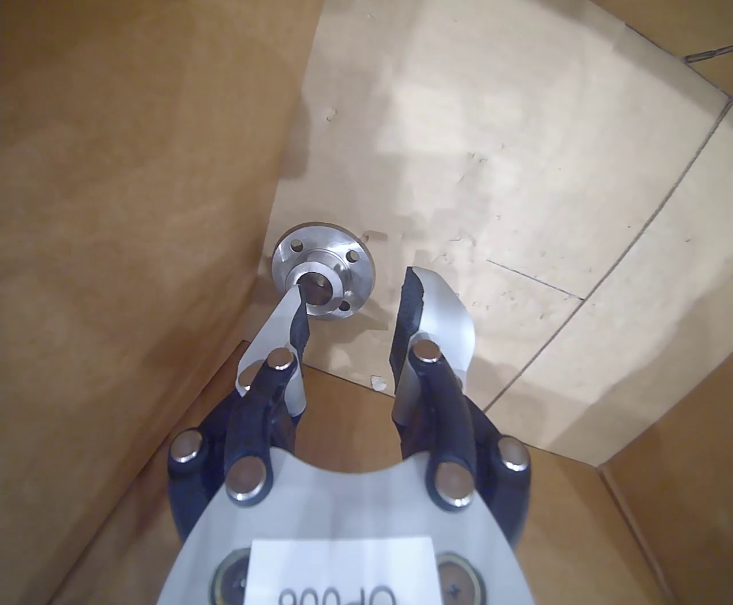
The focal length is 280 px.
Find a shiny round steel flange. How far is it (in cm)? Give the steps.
Position in the image: (322, 257)
Edges: (282, 237), (365, 301)
Apparent span = √((365 − 282)² + (301 − 237)²) = 105 px
Real span ≈ 5.5 cm
Depth = focal length × real span / apparent span = 280 × 5.5 / 105 = 14.7 cm
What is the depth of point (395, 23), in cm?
10.3
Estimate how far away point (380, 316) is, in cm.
16.7
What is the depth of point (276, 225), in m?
0.148
